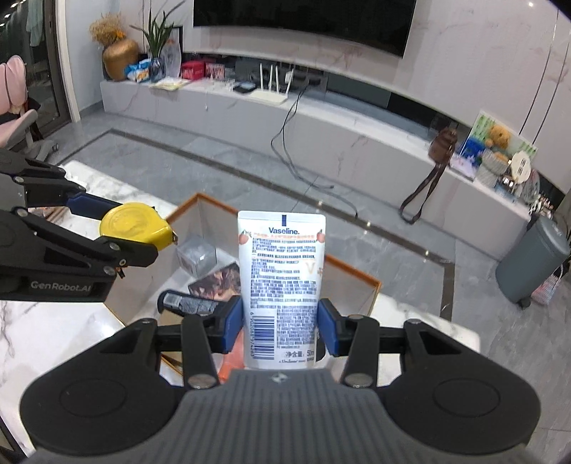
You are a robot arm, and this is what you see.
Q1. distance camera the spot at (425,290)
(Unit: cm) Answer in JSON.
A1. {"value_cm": 94.4}

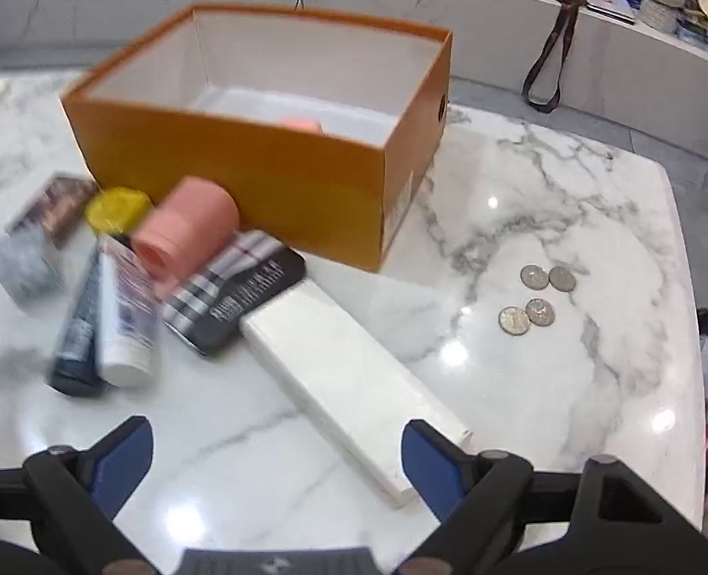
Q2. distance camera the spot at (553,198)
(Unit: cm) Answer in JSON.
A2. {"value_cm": 43.4}

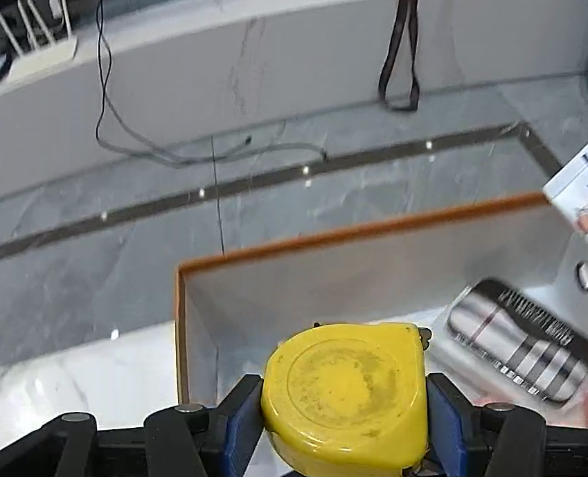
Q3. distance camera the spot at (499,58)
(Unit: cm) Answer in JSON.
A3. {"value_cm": 125.6}

